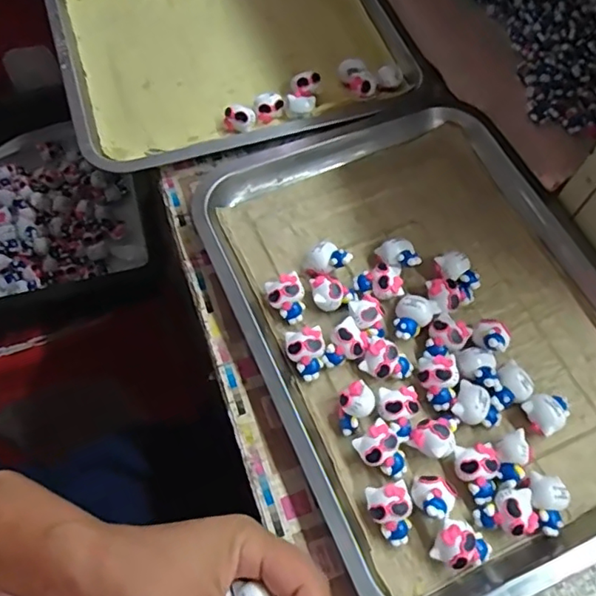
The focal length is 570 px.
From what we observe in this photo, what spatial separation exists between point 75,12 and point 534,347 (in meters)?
0.515

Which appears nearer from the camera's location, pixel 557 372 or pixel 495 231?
pixel 557 372

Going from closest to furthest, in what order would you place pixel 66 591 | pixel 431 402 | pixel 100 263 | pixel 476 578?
pixel 66 591 → pixel 476 578 → pixel 431 402 → pixel 100 263

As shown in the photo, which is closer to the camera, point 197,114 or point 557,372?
point 557,372

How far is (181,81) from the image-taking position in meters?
0.507

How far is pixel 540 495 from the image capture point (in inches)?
13.42

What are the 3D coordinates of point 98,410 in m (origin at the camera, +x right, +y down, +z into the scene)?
(-0.245, 0.138, 0.692)

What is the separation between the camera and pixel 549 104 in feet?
1.617

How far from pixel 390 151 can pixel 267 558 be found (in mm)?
332

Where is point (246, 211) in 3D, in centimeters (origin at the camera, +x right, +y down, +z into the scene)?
(-4.0, -6.8, 44.6)

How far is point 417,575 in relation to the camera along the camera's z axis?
0.335 metres

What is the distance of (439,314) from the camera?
397 millimetres

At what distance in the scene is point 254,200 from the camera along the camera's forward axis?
44.9 centimetres

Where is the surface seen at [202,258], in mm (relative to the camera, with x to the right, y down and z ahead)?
(-72, -30, 430)

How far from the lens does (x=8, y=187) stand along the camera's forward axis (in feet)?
2.322

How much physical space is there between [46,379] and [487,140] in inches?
21.31

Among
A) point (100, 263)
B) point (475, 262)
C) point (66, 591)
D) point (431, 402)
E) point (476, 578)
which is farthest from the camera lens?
point (100, 263)

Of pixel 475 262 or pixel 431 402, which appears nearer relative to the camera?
pixel 431 402

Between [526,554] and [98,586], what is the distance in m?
0.240

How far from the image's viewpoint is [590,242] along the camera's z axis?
0.422 metres

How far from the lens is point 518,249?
17.30 inches

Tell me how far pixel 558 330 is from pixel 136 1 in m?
0.498

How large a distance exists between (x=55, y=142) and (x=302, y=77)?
0.433m
